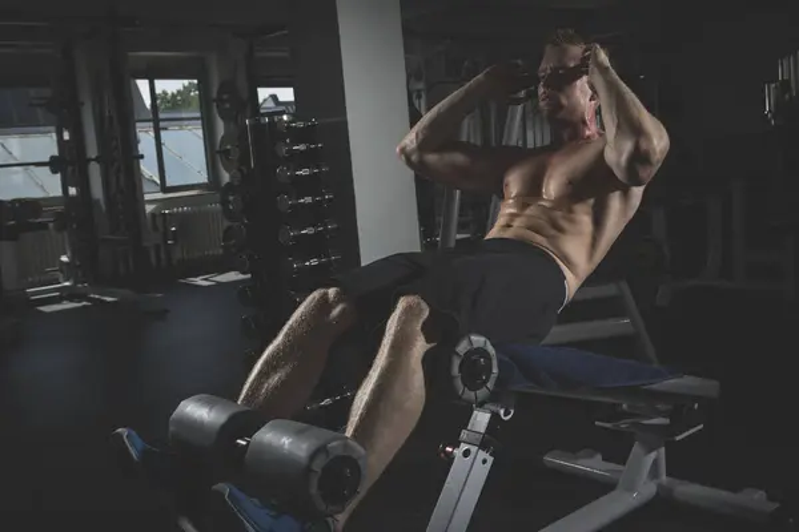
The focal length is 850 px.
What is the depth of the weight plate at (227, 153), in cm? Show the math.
Opposite edges: (229, 132), (229, 173)
True size ≈ 13.9 cm
Size in pixels = 173 − 132 = 41 px
Distance = focal length × true size / size in pixels = 850 × 13.9 / 41 = 288.2 cm
